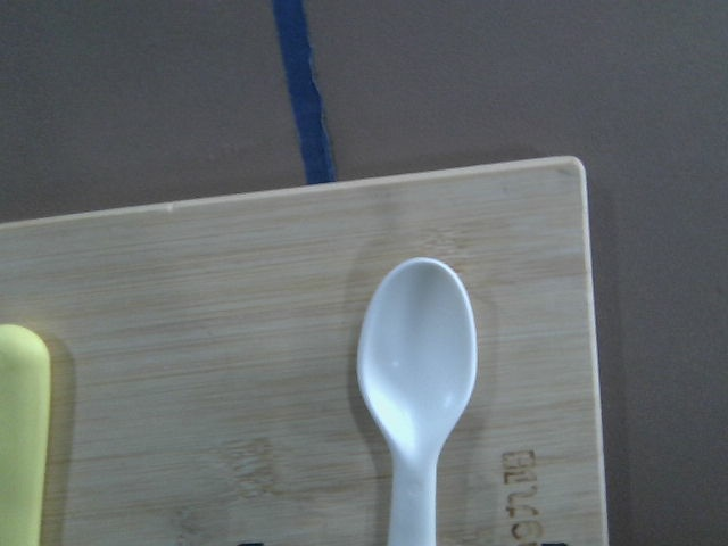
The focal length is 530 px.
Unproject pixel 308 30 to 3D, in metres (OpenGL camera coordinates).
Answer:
(-0.017, 0.074, -0.159)

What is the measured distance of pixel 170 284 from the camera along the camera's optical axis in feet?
0.505

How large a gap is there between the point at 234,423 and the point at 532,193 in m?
0.110

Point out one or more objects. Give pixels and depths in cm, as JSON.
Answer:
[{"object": "scoop", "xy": [415, 364], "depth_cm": 14.7}]

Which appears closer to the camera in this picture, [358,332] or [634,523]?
[358,332]

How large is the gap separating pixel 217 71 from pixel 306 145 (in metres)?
0.035

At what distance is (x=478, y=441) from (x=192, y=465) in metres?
0.086

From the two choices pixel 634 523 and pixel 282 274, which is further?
pixel 634 523

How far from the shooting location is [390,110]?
0.162 m

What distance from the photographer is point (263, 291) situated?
0.154 meters

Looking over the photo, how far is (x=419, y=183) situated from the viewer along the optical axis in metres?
0.151

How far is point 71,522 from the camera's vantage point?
0.529 feet

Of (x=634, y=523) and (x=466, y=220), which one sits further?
(x=634, y=523)

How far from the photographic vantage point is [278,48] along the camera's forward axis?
16.0cm

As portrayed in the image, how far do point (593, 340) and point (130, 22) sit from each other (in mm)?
168

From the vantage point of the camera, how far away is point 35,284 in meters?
0.154

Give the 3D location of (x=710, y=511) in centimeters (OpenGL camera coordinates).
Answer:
(11.6, -7.9, -17.6)

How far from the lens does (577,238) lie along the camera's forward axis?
0.152 meters
